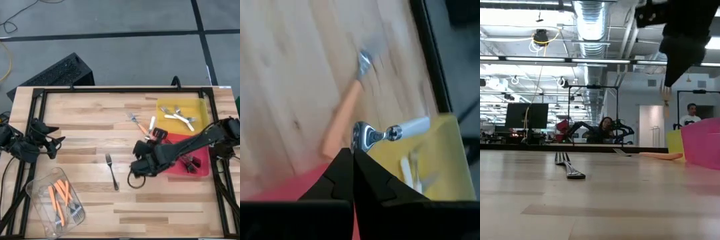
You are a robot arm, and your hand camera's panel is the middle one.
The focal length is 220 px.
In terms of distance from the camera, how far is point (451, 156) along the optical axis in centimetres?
37.0

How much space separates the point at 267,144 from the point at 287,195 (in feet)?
0.19

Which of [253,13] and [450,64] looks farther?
[450,64]

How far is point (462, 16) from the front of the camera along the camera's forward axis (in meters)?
2.43

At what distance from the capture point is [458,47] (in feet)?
8.43

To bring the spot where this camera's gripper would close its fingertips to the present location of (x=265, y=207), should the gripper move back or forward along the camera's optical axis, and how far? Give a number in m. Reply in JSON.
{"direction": "back", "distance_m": 0.076}

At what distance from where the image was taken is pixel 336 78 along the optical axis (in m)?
0.28

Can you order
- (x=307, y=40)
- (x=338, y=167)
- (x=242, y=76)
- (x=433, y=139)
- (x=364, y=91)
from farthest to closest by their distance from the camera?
1. (x=433, y=139)
2. (x=364, y=91)
3. (x=307, y=40)
4. (x=242, y=76)
5. (x=338, y=167)

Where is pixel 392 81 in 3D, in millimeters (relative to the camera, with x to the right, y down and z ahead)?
(51, -64, 366)

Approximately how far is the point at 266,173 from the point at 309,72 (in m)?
0.12

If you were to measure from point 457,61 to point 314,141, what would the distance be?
2614 mm

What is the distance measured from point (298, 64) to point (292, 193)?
5.73 inches

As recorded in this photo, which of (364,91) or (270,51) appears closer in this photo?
(270,51)

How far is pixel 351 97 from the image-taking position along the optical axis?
0.30m

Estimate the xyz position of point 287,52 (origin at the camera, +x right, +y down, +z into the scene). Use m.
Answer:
(-0.082, -0.076, 0.237)

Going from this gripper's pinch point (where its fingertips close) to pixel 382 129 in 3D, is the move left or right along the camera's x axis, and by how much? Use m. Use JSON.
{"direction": "right", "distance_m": 0.039}

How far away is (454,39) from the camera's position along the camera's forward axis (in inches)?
98.95

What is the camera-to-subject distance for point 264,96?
8.44 inches

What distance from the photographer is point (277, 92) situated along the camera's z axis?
0.738ft

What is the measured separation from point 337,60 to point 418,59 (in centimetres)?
20.1

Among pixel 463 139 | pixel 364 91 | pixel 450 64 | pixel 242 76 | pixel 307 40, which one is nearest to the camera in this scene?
pixel 242 76

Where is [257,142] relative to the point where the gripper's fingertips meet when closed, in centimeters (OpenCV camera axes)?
(-9.8, 0.3, 9.7)

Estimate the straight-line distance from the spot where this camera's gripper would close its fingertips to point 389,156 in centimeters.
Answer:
22.1

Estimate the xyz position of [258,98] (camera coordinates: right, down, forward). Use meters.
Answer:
(-0.104, -0.021, 0.210)

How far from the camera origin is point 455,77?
2.45m

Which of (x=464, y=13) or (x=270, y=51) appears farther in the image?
(x=464, y=13)

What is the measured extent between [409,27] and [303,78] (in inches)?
9.95
